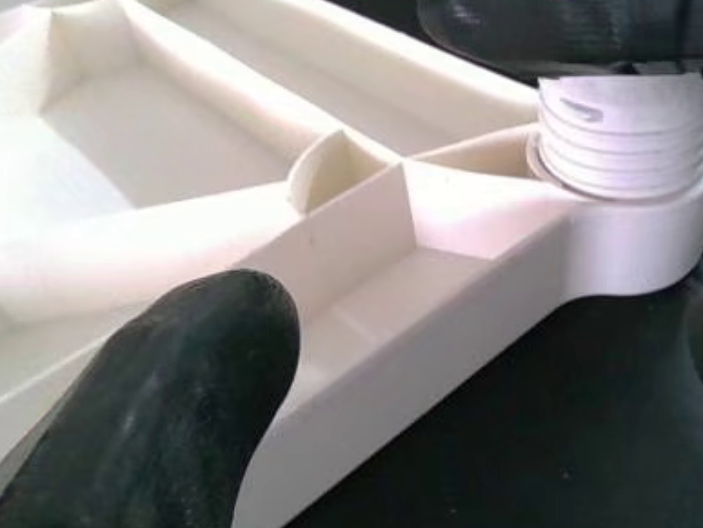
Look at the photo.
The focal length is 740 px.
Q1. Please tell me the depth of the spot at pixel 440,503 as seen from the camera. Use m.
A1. about 0.184 metres

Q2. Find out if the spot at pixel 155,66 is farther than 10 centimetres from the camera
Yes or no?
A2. yes

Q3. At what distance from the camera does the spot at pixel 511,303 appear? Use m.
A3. about 0.199 metres

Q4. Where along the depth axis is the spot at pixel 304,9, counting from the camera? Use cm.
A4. about 29.9 centimetres

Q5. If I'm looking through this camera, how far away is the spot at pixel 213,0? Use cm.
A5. about 35.4 centimetres

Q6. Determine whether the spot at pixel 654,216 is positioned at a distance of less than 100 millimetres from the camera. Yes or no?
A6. no

